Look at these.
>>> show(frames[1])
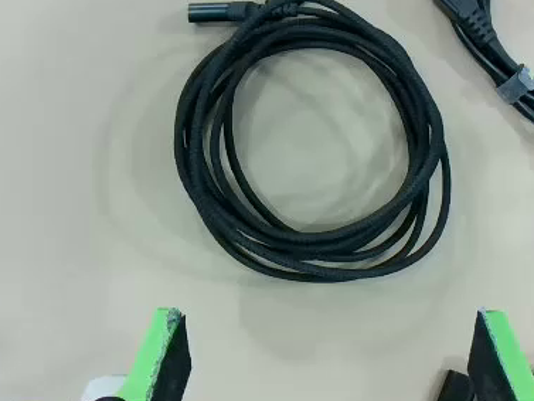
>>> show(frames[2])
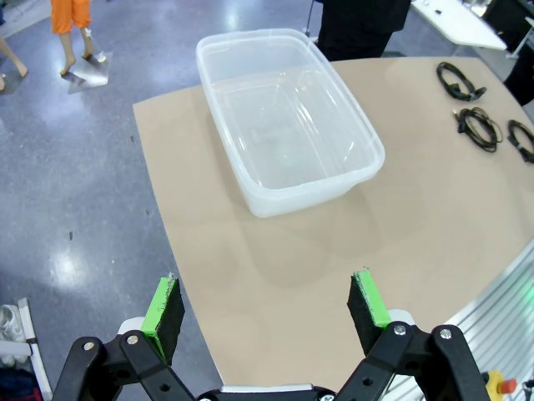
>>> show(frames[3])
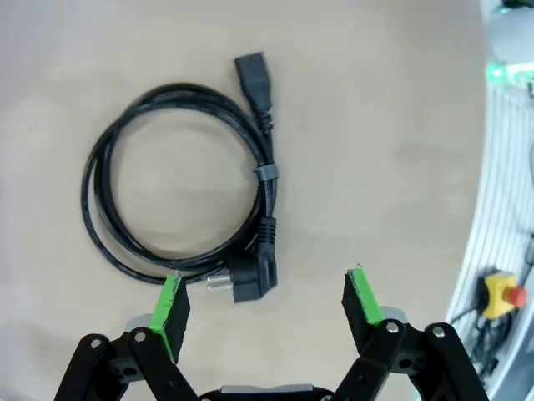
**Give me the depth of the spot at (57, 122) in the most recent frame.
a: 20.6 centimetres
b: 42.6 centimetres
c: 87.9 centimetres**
a

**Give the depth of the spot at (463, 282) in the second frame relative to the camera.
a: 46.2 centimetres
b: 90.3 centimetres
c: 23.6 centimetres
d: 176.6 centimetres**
a

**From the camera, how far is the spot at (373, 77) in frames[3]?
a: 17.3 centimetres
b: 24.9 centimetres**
b

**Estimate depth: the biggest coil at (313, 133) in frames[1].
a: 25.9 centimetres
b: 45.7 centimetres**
a

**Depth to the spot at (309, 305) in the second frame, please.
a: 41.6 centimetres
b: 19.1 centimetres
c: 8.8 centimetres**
a

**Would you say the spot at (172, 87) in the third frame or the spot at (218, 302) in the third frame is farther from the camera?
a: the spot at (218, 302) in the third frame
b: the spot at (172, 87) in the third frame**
a

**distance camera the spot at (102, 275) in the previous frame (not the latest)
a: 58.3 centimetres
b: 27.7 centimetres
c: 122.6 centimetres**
c

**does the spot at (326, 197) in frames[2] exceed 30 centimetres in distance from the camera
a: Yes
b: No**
a

